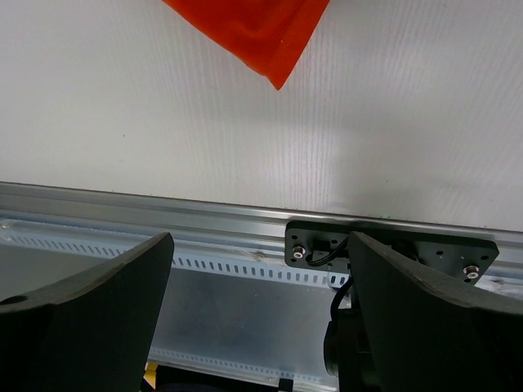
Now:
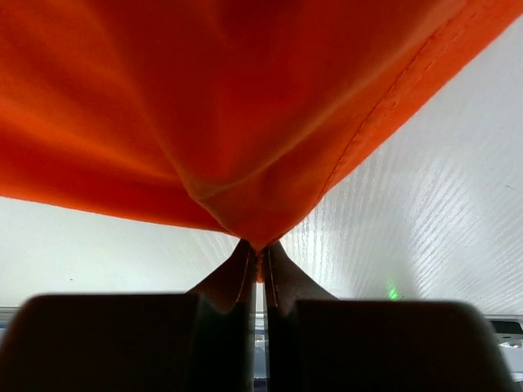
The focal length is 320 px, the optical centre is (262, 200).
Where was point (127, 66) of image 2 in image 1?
out of view
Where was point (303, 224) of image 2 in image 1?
[307, 48]
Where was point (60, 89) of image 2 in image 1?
out of view
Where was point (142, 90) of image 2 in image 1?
out of view
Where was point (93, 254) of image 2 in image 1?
[151, 89]
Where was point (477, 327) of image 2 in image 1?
on the gripper
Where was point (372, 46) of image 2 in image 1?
out of view
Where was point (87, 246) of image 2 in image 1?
[150, 75]
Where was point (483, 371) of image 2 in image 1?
on the gripper
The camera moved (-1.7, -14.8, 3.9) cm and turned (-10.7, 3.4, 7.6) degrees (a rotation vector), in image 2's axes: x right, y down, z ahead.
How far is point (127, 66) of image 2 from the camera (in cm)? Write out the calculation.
In image 1: out of view, so can't triangulate
Depth by eye: about 8.2 cm
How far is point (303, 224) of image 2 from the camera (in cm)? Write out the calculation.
In image 1: (307, 48)
Lens distortion: small
Without the rotation = (307, 48) rotated by (10.7, -3.4, -7.6) degrees = (265, -36)
Disparity in y = -36 - 224 = -260 px
Pixels from centre = -36 - 200 = -236 px
Depth = (focal length * move down - pixels from centre * move ahead) / disparity = (320 * (-14.8) - (-236) * 3.9) / (-260) = (-4736 - (-920.4)) / (-260) = -3815.6 / (-260) = 14.7 cm
